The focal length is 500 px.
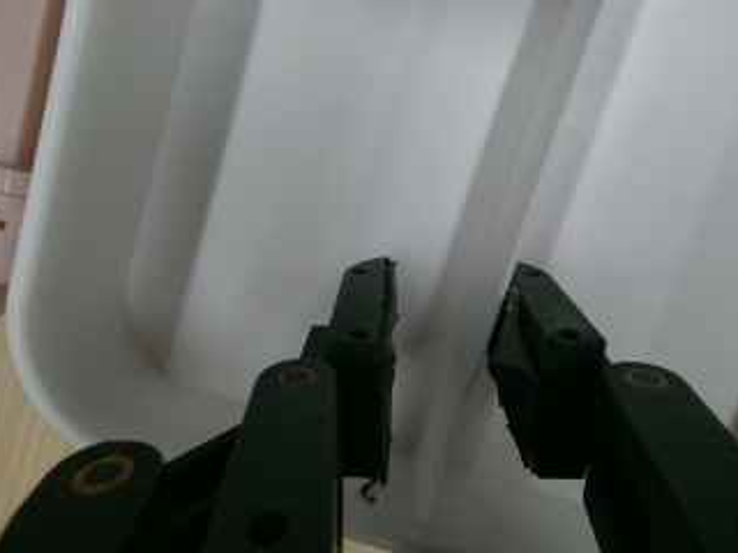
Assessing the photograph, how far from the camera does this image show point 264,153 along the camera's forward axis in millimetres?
158

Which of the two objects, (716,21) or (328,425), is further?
(716,21)

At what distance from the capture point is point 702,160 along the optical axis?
0.14 metres

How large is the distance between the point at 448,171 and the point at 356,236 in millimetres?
35

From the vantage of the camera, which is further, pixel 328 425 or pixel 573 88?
pixel 573 88

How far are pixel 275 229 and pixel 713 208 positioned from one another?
0.14 meters

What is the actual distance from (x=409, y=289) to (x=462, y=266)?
0.73 inches

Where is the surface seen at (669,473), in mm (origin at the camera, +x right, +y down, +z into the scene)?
(34, 22, 53)

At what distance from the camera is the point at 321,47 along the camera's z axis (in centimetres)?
14.7

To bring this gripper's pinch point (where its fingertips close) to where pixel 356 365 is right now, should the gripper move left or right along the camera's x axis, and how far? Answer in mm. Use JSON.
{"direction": "left", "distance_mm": 19}

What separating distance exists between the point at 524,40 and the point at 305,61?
0.06 m

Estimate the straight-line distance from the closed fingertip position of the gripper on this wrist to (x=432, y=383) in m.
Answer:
0.06

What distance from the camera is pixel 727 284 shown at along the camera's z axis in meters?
0.15

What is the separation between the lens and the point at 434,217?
0.16 meters

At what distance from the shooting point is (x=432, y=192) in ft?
0.50

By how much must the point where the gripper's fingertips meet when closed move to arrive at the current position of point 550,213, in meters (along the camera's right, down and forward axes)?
(0.039, -0.027, 0.039)

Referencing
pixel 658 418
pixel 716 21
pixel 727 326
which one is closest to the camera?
pixel 658 418

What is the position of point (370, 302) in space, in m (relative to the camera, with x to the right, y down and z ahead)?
(0.000, 0.005, 0.094)

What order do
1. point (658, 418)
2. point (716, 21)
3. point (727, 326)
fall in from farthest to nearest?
point (727, 326) → point (716, 21) → point (658, 418)

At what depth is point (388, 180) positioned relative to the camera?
155mm

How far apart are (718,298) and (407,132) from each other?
113 mm

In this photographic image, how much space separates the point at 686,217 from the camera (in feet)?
0.49

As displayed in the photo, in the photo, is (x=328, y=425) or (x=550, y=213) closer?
(x=328, y=425)

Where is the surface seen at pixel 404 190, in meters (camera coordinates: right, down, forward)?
(0.011, -0.027, 0.155)

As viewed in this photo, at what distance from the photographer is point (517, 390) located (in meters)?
0.09

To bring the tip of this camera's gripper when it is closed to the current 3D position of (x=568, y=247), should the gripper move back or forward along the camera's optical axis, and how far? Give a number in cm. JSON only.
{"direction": "forward", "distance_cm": 4.2}
